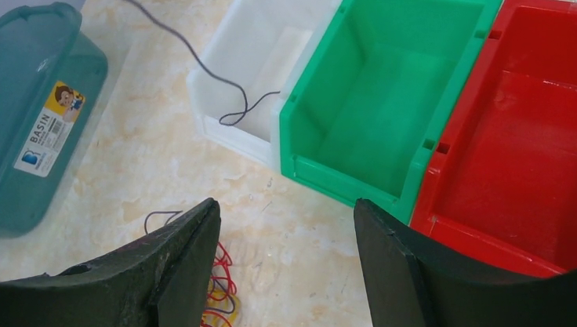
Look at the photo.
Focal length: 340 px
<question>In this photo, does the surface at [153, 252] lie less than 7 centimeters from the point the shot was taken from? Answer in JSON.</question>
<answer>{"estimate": false}</answer>
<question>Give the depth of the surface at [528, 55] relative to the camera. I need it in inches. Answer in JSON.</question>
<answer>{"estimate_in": 10}</answer>
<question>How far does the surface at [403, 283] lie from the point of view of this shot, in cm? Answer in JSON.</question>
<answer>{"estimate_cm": 9}</answer>
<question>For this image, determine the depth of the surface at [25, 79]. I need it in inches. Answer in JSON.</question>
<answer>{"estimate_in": 23}</answer>
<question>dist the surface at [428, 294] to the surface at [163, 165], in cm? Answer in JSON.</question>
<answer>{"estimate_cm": 40}</answer>
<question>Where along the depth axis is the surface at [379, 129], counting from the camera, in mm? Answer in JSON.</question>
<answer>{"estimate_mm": 320}</answer>
